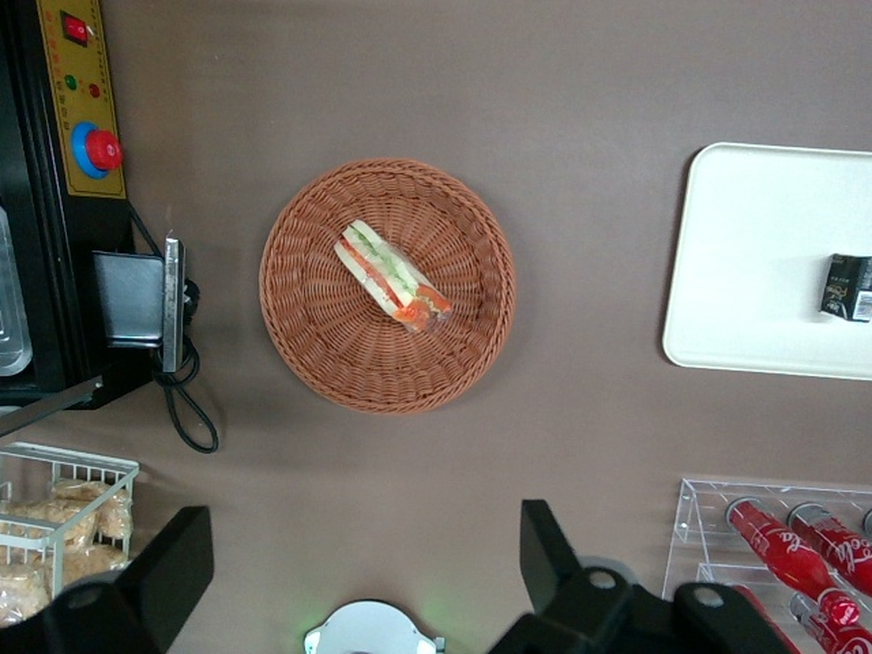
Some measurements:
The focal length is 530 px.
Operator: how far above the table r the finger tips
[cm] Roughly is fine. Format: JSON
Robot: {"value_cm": 50}
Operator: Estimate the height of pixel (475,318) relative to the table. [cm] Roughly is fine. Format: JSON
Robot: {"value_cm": 2}
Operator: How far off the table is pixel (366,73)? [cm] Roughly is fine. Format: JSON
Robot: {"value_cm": 0}
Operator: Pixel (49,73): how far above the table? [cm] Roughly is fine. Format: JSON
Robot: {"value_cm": 13}
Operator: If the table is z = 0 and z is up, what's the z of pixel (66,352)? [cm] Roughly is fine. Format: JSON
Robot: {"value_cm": 14}
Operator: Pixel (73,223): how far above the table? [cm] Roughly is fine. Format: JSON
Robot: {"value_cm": 11}
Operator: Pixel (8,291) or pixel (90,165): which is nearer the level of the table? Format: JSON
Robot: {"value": "pixel (90,165)"}
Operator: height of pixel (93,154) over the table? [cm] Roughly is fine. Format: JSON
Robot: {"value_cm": 9}
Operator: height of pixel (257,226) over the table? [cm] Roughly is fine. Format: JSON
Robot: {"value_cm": 0}
